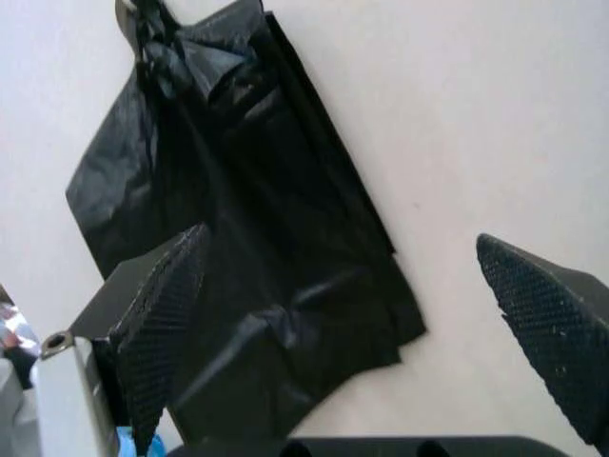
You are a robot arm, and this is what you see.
Query: Which one is more in the foreground, the spot at (474, 121) or the spot at (363, 284)? Tell me briefly.
Result: The spot at (474, 121) is the nearer one.
Query: Checking: how far is the spot at (275, 370) from my camera right now? Tell me briefly.
Result: It's 48.6 cm away.
Query: Give the depth of the spot at (598, 150) relative to the camera. Tell me briefly.
Result: The spot at (598, 150) sits about 35.2 cm away.
Query: In the actual world, the spot at (598, 159) is how far from the spot at (598, 150)? Tell me briefly.
Result: Approximately 0.8 cm.
Query: What's the spatial distance between the spot at (275, 370) and the spot at (363, 284)? Tell me briefly.
Result: Best guess: 17.3 cm.
Query: How much distance separates the camera from the spot at (447, 286)? Tell me briefly.
Result: About 43.4 cm from the camera.
Query: Measure the spot at (447, 286) to the spot at (438, 87), straight line. Tell me briefly.
Result: Roughly 20.3 cm.
Query: What distance separates the spot at (598, 159) from the camera? Tell me briefly.
Result: It's about 35.4 cm away.
